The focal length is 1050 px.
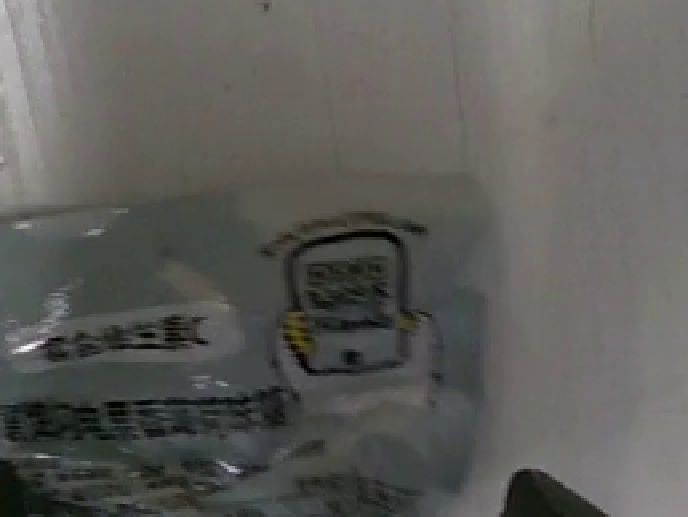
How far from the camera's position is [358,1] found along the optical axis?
0.415ft

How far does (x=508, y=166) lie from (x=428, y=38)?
0.019 m

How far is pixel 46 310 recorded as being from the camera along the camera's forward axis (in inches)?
5.24

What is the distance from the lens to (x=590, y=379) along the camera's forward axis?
5.76 inches

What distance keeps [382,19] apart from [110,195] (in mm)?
40

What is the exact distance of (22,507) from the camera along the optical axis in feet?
0.461

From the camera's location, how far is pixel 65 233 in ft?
0.440

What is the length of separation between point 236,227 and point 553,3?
0.152 feet

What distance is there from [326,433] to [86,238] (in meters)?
0.040

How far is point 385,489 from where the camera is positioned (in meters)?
0.140

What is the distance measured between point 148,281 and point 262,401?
0.021m

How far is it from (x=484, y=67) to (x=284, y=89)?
0.96 inches

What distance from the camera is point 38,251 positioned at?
5.27 inches

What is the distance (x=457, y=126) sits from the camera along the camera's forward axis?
0.132 meters

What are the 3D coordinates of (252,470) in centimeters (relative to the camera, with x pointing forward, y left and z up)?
(13.4, 1.2, -2.8)

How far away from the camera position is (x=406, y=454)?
0.141 meters

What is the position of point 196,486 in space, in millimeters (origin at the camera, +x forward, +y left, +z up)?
(135, 19, -30)

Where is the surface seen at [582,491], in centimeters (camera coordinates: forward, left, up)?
(15.4, -3.5, -3.5)
